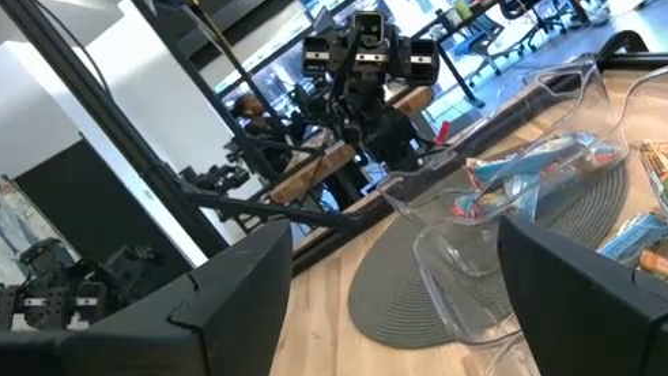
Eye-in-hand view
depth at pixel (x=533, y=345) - 3.5 in
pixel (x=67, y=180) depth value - 116.3 in
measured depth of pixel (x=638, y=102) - 21.2 in
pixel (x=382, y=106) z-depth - 26.5 in
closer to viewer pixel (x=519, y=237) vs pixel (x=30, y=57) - pixel (x=519, y=237)
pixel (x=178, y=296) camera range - 2.8 in
